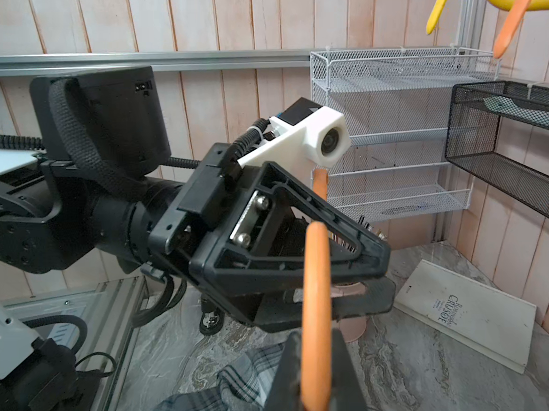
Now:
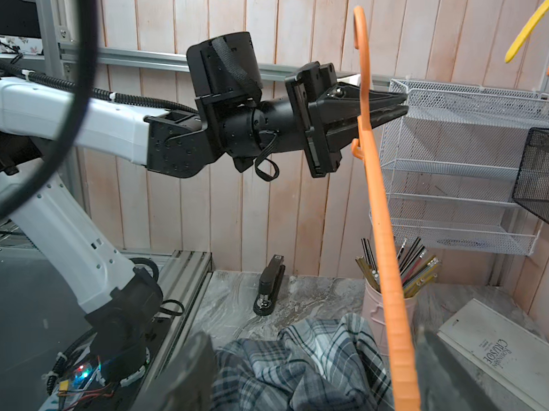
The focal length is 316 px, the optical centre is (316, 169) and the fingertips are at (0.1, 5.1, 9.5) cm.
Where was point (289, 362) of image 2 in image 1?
out of view
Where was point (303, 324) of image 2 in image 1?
[243, 360]
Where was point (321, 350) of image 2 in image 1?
[264, 393]
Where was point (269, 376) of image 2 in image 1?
out of view
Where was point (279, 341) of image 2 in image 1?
[217, 389]
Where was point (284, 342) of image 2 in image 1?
[221, 392]
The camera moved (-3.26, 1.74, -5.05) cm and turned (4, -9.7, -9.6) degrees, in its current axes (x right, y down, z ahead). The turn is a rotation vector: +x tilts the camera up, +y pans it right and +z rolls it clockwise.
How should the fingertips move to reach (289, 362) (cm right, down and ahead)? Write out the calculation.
In image 1: out of view, so can't triangulate
Estimated depth: about 28.1 cm
Right of the camera: about -2.3 cm
Down from the camera: about 16.1 cm
Offset = (right, down, depth) - fingertips = (-2.3, 16.1, 28.1) - (0.1, 5.1, 9.5) = (-2.4, 11.0, 18.6) cm
Between the fingers? no
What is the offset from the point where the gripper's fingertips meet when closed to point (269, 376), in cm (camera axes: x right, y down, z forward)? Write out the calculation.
In image 1: out of view, so can't triangulate
Estimated depth: about 26.8 cm
Right of the camera: about -3.9 cm
Down from the camera: about 16.5 cm
Offset = (right, down, depth) - fingertips = (-3.9, 16.5, 26.8) - (0.1, 5.1, 9.5) = (-4.0, 11.4, 17.3) cm
Between the fingers? no
